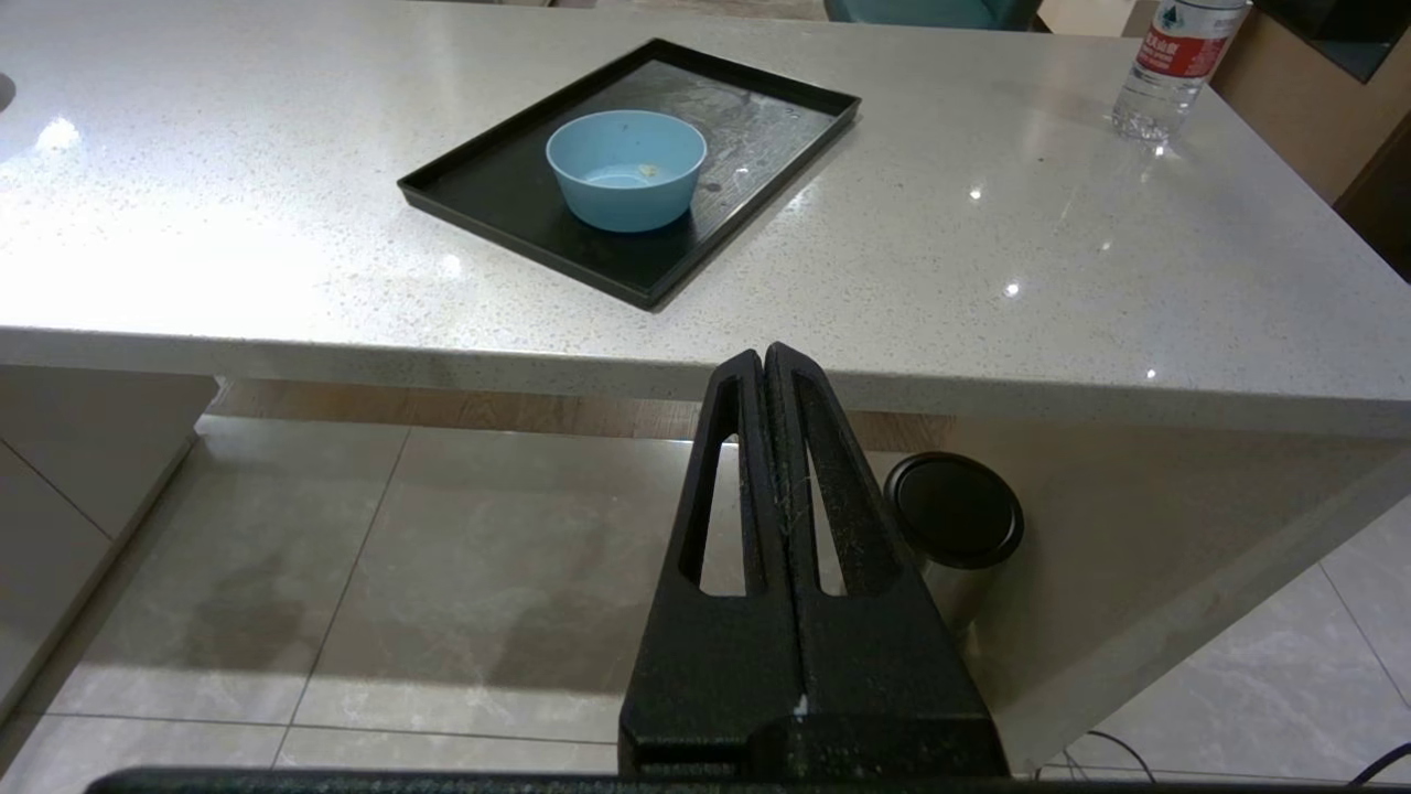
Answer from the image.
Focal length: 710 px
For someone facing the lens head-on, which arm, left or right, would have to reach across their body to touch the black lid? right
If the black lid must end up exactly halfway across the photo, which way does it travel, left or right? left
